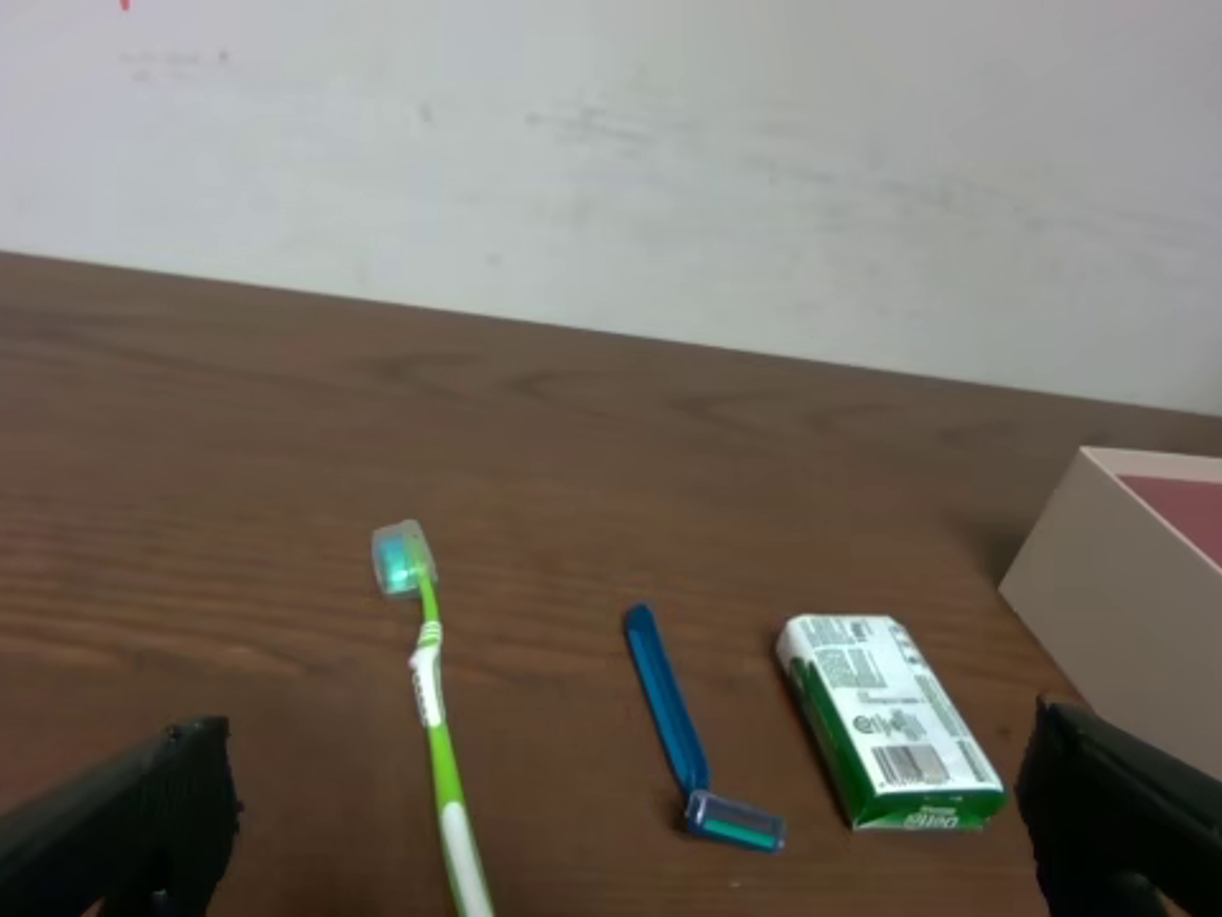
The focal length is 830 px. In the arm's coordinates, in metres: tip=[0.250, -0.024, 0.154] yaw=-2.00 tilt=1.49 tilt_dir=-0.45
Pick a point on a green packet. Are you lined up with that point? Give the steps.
Green packet: at (915, 775)
Going straight down, the gripper lands: below the picture
Error right in the picture ≈ 0.141 m
Error up in the picture ≈ 0.125 m
Picture right, in the arm's axes = (cos(yaw), sin(yaw)) = (cos(-2.00), sin(-2.00)) = (-0.416, -0.909)
Picture up, in the arm's axes = (-sin(yaw), cos(yaw)) = (0.909, -0.416)
Move = error right × picture right + error up × picture up = 0.141 × (-0.416, -0.909) + 0.125 × (0.909, -0.416) = (0.055, -0.180) m
New position = tip + move = (0.250, -0.024) + (0.055, -0.180) = (0.305, -0.204) m
Distance to move = √(0.055² + (-0.180)²) = 0.188 m
Lined up (within 0.02 m)? 0.188 ≥ 0.02, so no
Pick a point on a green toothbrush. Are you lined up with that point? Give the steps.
Green toothbrush: at (406, 569)
Going straight down, the gripper lands: below the picture
Error right in the picture ≈ -0.051 m
Error up in the picture ≈ 0.209 m
Picture right, in the arm's axes = (cos(yaw), sin(yaw)) = (cos(-2.00), sin(-2.00)) = (-0.416, -0.909)
Picture up, in the arm's axes = (-sin(yaw), cos(yaw)) = (0.909, -0.416)
Move = error right × picture right + error up × picture up = -0.051 × (-0.416, -0.909) + 0.209 × (0.909, -0.416) = (0.211, -0.041) m
New position = tip + move = (0.250, -0.024) + (0.211, -0.041) = (0.461, -0.065) m
Distance to move = √(0.211² + (-0.041)²) = 0.215 m
Lined up (within 0.02 m)? 0.215 ≥ 0.02, so no
